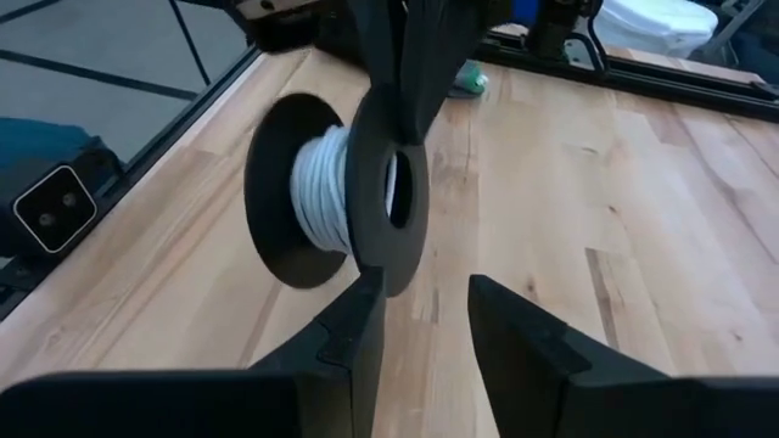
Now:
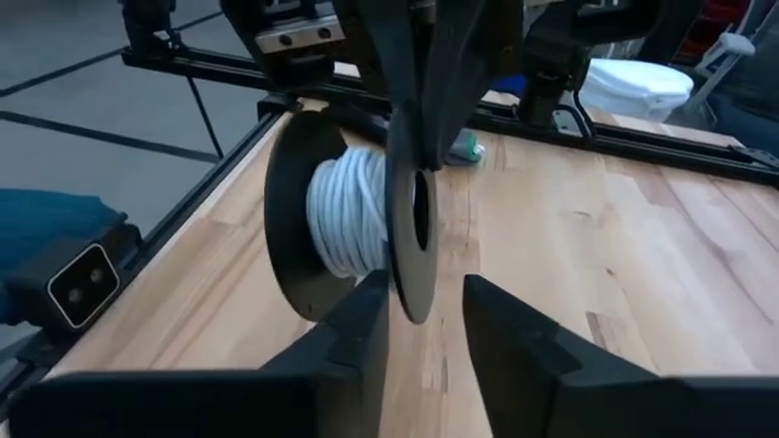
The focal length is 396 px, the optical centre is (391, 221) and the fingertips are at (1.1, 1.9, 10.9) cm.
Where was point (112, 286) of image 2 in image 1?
[89, 212]
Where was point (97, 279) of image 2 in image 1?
[71, 203]
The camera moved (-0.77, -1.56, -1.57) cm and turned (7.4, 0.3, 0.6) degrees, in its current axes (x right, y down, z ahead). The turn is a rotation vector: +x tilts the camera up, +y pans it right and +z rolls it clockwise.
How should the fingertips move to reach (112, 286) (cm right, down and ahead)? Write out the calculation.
Match in image 1: (89, 212)
Lens distortion: small
With the camera's turn undone = (89, 212) rotated by (-7.4, -0.3, -0.6) degrees = (84, 267)
Disparity in x = 84 - 112 = -28 px
Pixels from centre = 84 - 391 = -307 px
Depth = (focal length * move right - pixels from centre * move ahead) / disparity = (396 * (-0.77) - (-307) * (-1.57)) / (-28) = (-304.92 - 481.99) / (-28) = -786.91 / (-28) = 28.1 cm
Right of the camera ≈ -20.0 cm
Down from the camera ≈ 4.7 cm
Offset = (right, down, depth) - fingertips = (-20.0, 4.7, 28.1) - (1.1, 1.9, 10.9) = (-21.1, 2.8, 17.2) cm
Between the fingers? no
